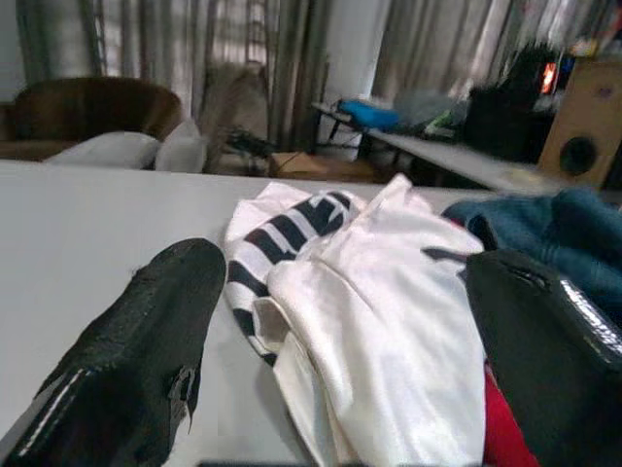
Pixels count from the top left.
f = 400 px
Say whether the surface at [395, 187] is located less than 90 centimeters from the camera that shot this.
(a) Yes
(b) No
a
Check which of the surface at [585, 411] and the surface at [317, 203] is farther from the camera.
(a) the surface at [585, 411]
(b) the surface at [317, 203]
b
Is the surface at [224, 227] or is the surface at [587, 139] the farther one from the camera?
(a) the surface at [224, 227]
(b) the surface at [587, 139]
b
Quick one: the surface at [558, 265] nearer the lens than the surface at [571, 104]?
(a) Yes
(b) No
a
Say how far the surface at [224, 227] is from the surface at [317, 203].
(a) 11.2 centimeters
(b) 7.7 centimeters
a
